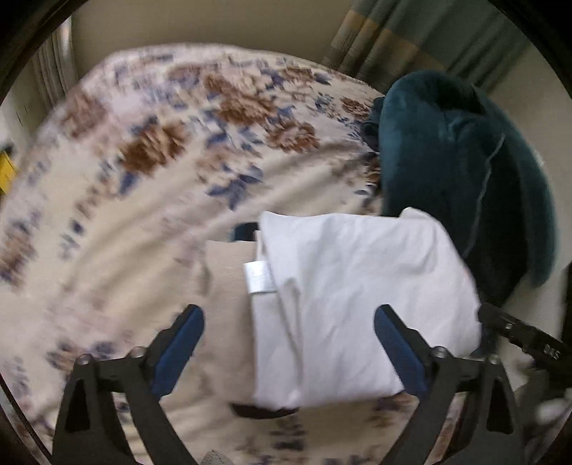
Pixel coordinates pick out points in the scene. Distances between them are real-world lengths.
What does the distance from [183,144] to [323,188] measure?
32.1cm

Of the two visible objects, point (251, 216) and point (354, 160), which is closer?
point (251, 216)

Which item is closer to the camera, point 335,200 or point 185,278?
point 185,278

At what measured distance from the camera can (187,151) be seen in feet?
1.298

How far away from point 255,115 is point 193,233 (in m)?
0.352

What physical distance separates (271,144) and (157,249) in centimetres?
32.9

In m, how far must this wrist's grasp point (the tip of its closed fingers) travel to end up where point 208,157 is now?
0.379

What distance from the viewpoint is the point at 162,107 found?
0.425 meters

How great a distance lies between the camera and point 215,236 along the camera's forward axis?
1.135ft

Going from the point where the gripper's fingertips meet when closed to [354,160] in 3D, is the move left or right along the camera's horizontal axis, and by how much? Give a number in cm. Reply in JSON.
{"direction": "right", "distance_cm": 17.4}

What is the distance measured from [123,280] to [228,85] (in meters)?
0.592

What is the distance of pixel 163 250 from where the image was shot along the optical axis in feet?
1.025

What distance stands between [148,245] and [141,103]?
0.440 meters

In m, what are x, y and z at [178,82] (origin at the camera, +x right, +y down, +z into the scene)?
(-0.337, -0.490, 0.479)

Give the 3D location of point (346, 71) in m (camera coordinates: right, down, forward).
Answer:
(0.455, -1.305, 1.258)

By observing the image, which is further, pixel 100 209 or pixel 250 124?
pixel 250 124

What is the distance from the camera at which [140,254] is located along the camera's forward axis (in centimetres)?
29.8

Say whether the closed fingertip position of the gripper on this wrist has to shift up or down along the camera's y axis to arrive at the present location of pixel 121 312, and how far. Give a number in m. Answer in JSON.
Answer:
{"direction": "down", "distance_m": 0.076}

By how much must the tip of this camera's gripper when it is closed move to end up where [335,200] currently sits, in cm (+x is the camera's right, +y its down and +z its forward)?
(10.1, -12.0, 31.4)

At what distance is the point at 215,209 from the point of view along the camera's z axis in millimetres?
366

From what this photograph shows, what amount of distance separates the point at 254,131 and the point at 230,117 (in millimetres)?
78

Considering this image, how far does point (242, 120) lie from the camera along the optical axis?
1.546ft

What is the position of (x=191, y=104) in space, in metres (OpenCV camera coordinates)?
(-0.252, -0.357, 0.453)

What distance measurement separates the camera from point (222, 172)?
400 mm

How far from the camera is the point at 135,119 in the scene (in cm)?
39.0
